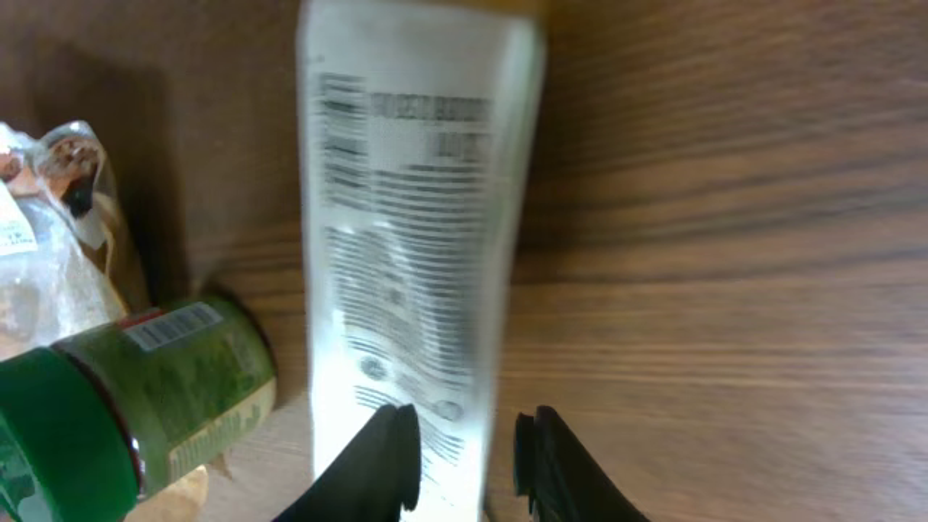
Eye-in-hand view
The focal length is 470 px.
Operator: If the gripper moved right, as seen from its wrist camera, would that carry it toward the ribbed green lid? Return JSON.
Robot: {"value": "no"}
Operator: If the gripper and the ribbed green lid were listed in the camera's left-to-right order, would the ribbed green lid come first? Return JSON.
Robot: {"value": "yes"}
